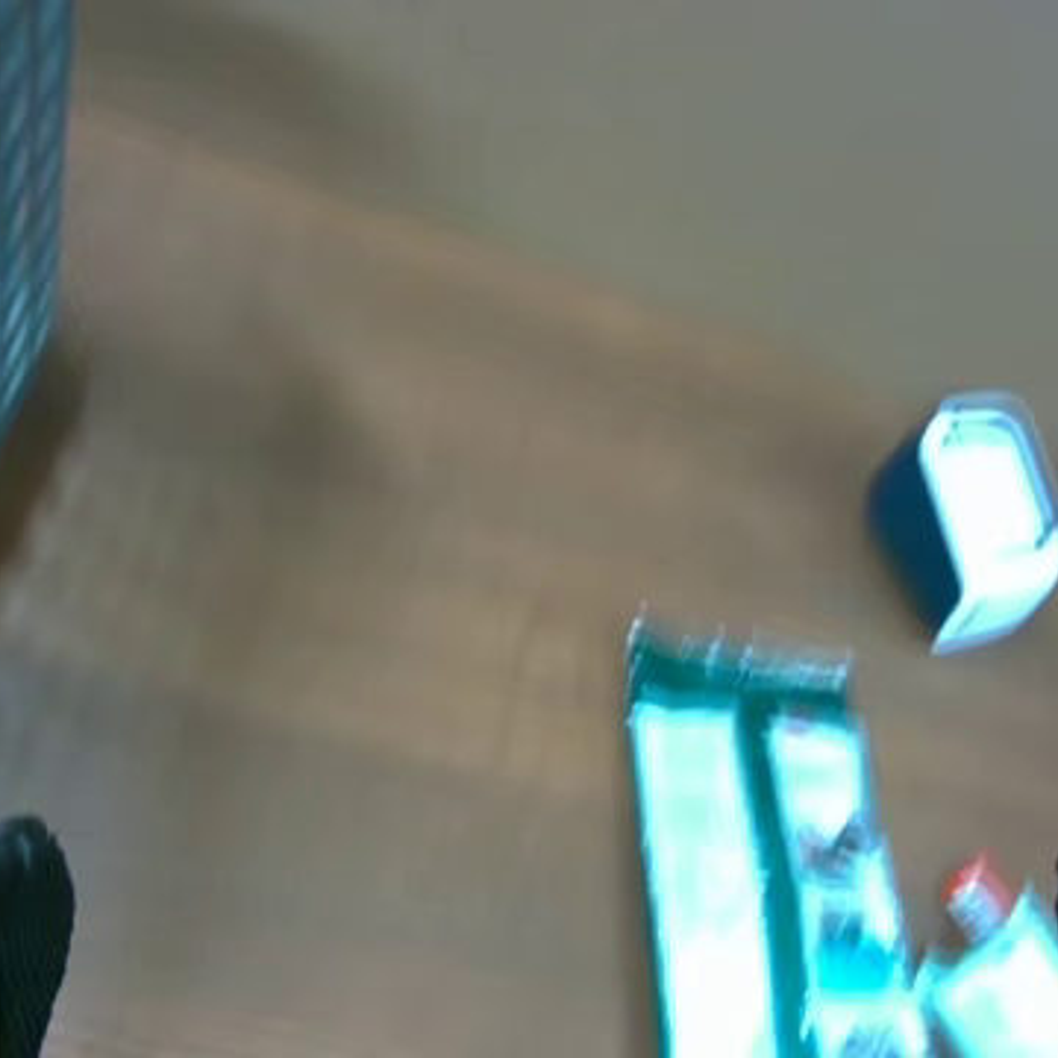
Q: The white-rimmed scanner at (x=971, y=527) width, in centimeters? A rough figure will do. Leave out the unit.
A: 11
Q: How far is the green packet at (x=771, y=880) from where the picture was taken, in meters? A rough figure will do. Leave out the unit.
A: 0.43
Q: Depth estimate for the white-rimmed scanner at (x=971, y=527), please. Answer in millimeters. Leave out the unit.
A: 553
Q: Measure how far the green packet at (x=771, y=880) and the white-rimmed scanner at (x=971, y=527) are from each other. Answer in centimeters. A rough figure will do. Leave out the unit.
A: 25
